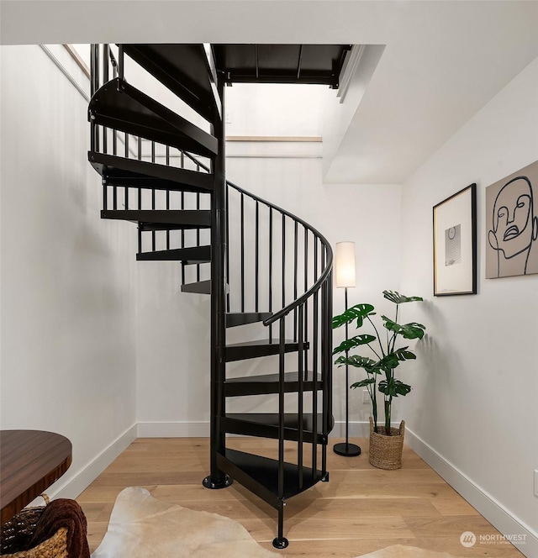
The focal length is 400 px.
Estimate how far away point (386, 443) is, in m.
2.922
